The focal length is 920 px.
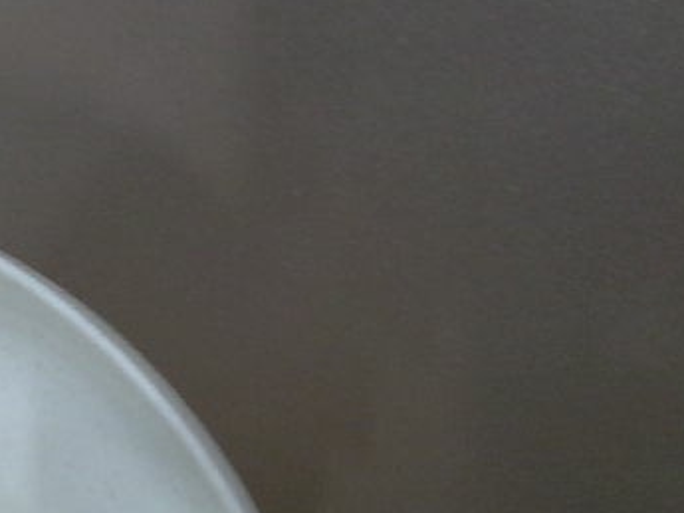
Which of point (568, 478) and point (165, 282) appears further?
point (165, 282)

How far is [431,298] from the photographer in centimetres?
20.1

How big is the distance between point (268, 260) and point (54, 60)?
0.249 ft

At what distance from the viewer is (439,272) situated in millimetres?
201

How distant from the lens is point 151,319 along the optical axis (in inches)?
8.51

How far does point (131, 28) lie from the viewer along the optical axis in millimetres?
220

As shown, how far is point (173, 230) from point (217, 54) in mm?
42

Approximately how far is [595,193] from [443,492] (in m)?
0.071

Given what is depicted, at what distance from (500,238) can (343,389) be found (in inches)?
1.85

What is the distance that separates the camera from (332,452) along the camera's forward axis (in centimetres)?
20.5

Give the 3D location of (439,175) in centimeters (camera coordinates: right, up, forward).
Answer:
(2.1, 1.7, 20.2)

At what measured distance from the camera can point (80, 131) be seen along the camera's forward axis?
224 millimetres

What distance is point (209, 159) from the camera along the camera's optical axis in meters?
0.214

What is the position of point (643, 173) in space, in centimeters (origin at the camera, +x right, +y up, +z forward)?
(6.0, 1.7, 19.3)

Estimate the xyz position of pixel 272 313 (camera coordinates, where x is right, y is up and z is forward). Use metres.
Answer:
(-0.016, -0.013, 0.209)

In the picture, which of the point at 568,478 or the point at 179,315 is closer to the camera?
the point at 568,478

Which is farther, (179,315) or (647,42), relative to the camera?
(179,315)

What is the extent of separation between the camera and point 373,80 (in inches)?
8.09

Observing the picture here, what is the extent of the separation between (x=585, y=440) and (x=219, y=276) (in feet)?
0.288

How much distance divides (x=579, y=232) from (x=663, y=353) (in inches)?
1.15

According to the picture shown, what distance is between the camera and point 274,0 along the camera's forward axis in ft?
0.694
